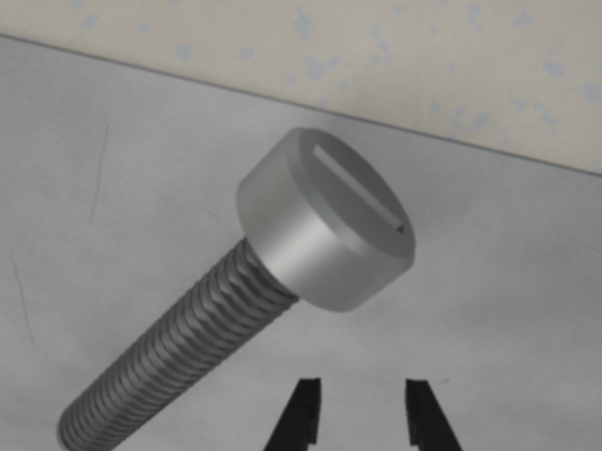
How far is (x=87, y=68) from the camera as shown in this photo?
0.373 ft

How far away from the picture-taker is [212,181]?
4.88 inches

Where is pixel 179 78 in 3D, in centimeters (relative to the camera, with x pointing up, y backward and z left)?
(3.4, -11.2, 2.8)

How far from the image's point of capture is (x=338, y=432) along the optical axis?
0.169 metres

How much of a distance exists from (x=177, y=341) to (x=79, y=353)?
6.8 centimetres

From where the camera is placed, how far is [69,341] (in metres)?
0.164

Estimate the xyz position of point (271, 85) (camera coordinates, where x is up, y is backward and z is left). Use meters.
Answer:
(0.033, -0.111, 0.006)

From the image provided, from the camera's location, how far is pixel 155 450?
7.50 inches

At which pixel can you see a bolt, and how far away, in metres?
[242,293], 0.106 metres

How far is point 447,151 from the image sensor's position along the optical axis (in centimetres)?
10.9

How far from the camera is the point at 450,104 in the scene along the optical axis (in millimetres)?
106

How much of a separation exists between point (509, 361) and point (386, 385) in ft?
0.131

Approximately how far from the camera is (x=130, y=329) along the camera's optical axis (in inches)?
6.19
